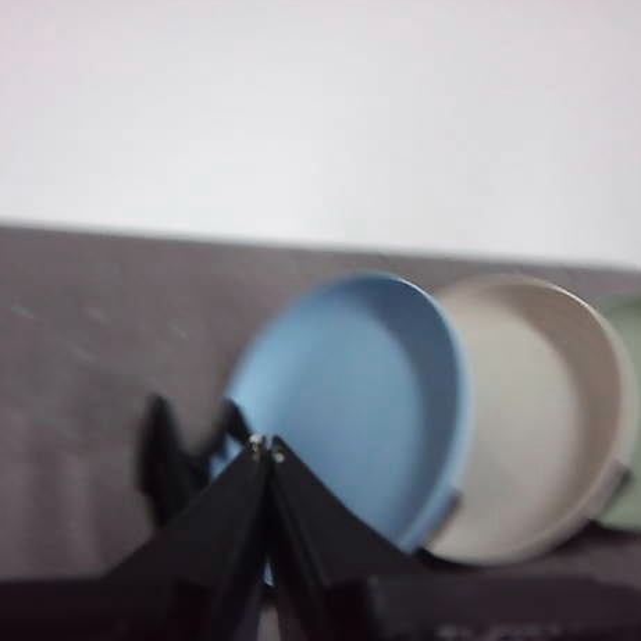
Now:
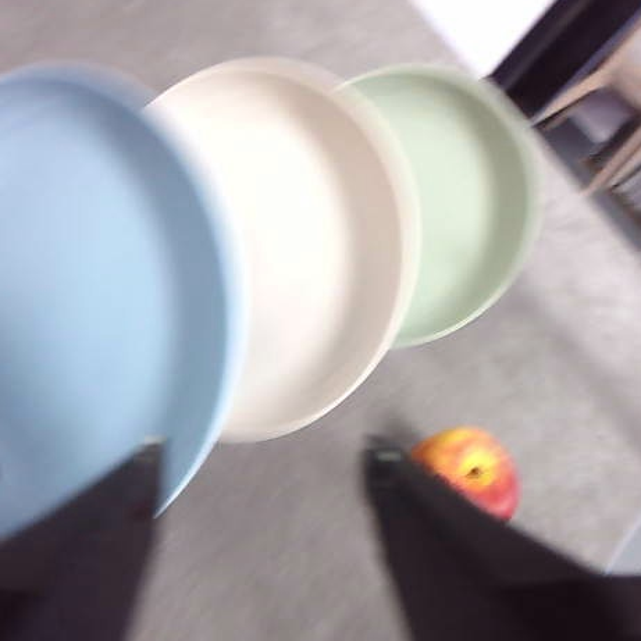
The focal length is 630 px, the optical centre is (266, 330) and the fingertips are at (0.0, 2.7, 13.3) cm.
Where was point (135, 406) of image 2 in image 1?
[385, 489]
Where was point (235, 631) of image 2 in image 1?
out of view
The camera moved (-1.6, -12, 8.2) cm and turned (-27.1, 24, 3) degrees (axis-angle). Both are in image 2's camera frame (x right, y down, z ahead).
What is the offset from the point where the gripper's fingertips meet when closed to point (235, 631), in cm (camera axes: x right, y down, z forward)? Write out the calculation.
In image 1: out of view, so can't triangulate
Estimated depth ≈ 33.9 cm
Right of the camera = (x − centre x) × depth / focal length = (235 − 266) × 33.9 / 630 = -1.7 cm
Down from the camera = (y − centre y) × depth / focal length = (631 − 330) × 33.9 / 630 = 16.2 cm
Offset = (right, down, depth) − fingertips = (-1.7, 16.2, 33.9) − (0.0, 2.7, 13.3) = (-1.7, 13.5, 20.6) cm
Between the fingers? no
